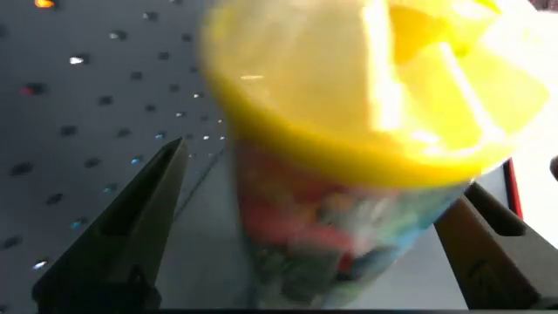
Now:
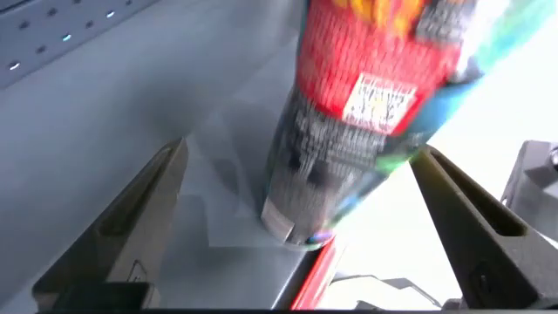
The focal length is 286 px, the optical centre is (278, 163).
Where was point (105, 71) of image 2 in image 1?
out of view
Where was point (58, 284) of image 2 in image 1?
on the gripper
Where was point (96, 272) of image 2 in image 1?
on the gripper
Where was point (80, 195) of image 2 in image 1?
out of view
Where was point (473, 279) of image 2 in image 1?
on the gripper
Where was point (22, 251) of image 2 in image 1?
out of view
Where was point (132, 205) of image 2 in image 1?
on the gripper
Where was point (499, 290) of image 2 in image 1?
on the gripper
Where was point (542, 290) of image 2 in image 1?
on the gripper
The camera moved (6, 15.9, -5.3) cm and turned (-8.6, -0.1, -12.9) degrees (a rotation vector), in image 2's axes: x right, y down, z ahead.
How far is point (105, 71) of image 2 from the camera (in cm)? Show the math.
In image 1: out of view, so can't triangulate
Estimated depth ≈ 26.7 cm
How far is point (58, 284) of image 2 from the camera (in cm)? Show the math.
In image 1: it moves with the camera, so can't triangulate
Estimated depth ≈ 6.4 cm
